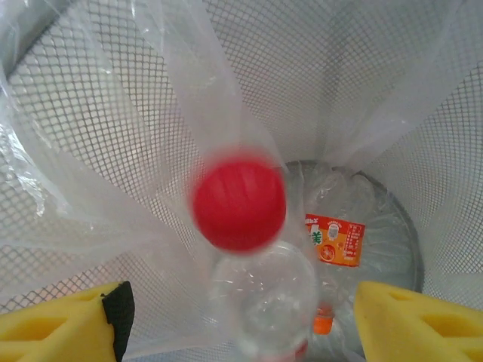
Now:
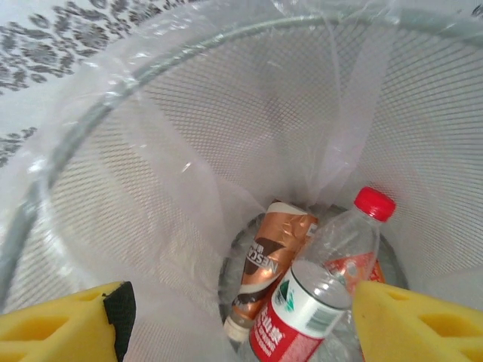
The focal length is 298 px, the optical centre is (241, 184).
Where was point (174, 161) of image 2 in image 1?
[196, 71]
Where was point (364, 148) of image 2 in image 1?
[438, 106]
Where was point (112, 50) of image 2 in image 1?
out of view
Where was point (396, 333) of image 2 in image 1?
on the gripper
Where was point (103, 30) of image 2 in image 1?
out of view
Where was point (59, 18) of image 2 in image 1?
out of view
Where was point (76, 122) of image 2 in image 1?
out of view
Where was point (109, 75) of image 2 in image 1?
out of view
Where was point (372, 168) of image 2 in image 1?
[435, 135]
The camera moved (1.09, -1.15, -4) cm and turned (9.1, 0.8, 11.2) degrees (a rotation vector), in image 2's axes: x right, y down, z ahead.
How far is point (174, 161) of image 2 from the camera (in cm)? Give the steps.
In image 1: (196, 71)
Lens distortion: small
With the camera's turn undone = (196, 71) rotated by (-9.1, -0.8, -11.2) degrees = (178, 133)
Parallax in y = 133 − 161 = -28 px
Pixels from centre = 133 − 184 = -51 px
Depth = (focal length × move down − pixels from centre × move ahead) / parallax = (298 × (-1.15) − (-51) × (-4)) / (-28) = (-342.7 − 204) / (-28) = -546.7 / (-28) = 19.5 cm
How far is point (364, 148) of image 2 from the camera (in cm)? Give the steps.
In image 1: (438, 106)
Lens distortion: small
With the camera's turn undone = (438, 106) rotated by (-9.1, -0.8, -11.2) degrees = (411, 121)
Parallax in x = 411 − 364 = 47 px
Pixels from centre = 411 − 241 = 170 px
Depth = (focal length × move right − pixels from centre × move ahead) / parallax = (298 × 1.09 − 170 × (-4)) / 47 = (324.82 − (-680)) / 47 = 1004.82 / 47 = 21.4 cm
